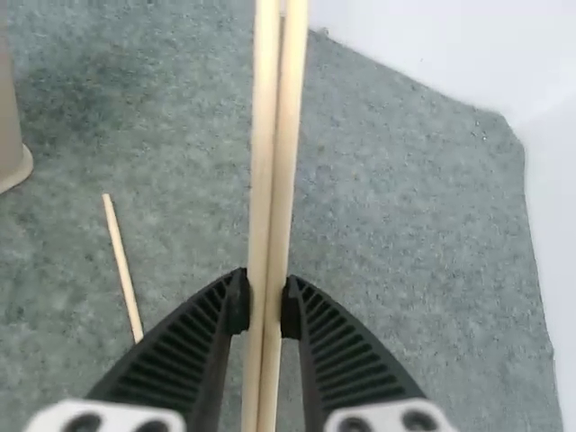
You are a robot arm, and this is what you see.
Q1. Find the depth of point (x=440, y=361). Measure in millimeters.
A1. around 369 millimetres

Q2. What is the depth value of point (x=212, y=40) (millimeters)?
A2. around 383 millimetres

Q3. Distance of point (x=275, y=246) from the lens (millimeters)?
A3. around 126 millimetres

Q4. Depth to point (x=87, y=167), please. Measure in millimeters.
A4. around 298 millimetres

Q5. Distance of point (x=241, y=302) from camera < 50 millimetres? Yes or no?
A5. no

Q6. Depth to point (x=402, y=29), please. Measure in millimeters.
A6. around 437 millimetres

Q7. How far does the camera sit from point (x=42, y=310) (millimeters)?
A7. around 261 millimetres

